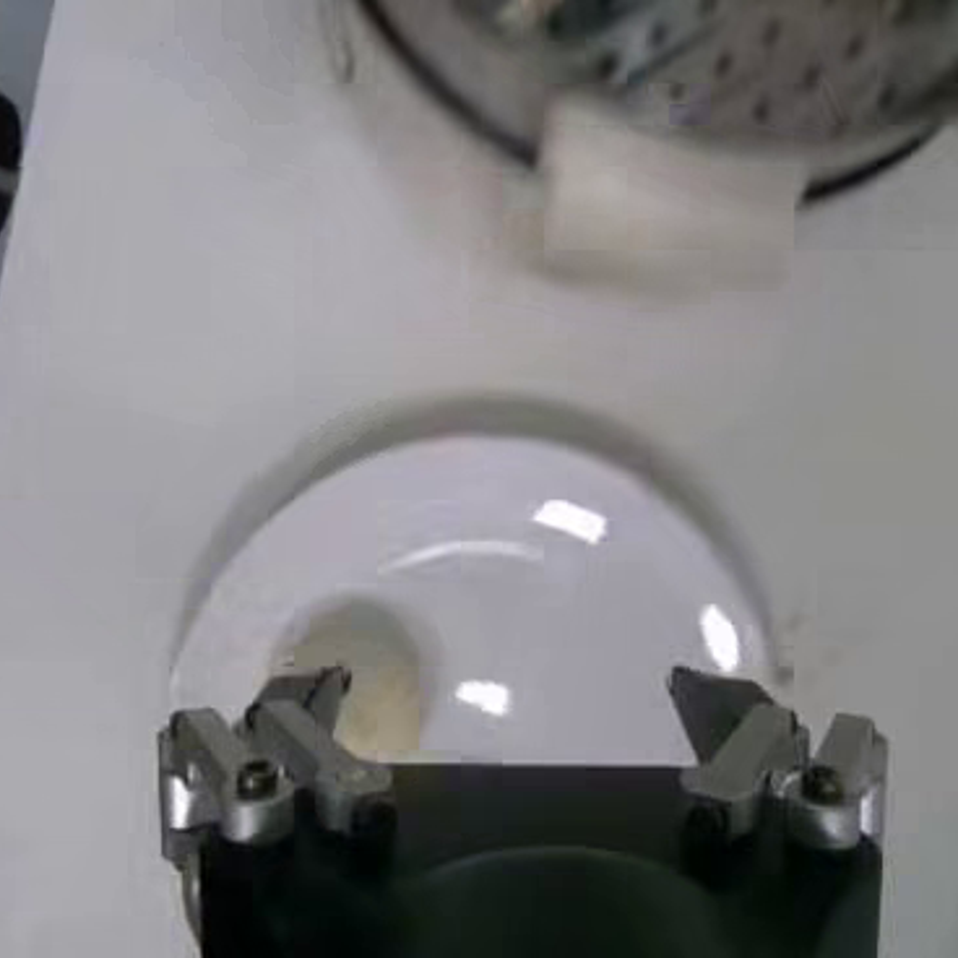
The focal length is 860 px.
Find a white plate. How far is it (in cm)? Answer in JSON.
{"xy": [480, 553], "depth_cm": 43.9}
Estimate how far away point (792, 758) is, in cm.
16.7
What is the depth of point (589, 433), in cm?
45.6
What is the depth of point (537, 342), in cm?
45.3
